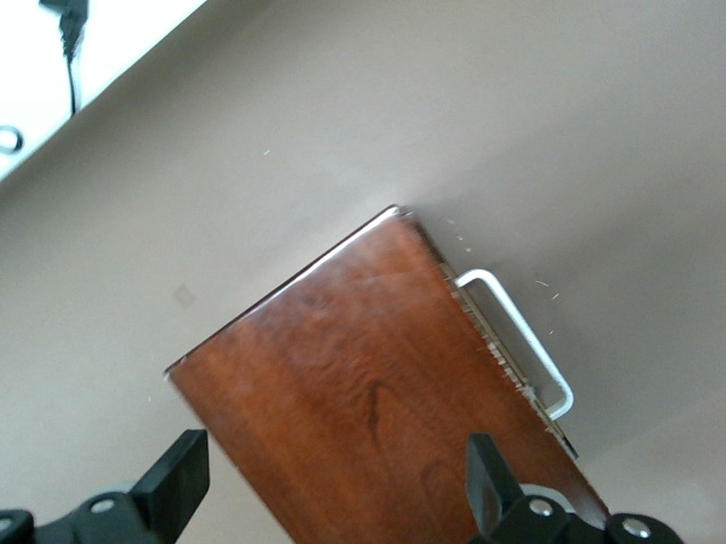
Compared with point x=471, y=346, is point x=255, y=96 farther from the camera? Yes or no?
yes
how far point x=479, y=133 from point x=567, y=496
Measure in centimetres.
approx. 40.1cm
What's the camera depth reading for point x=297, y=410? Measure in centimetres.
approx. 38.8cm
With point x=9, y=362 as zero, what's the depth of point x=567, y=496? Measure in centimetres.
approx. -27.7cm
